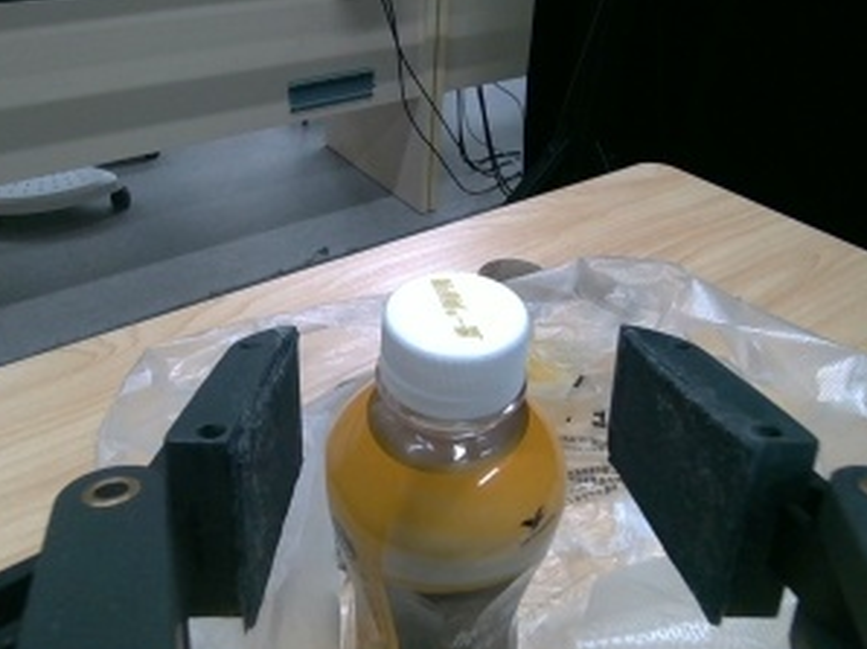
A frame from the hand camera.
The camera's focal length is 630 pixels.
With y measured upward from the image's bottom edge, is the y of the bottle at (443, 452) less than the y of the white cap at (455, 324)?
yes

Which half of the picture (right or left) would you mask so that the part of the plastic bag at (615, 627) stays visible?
left

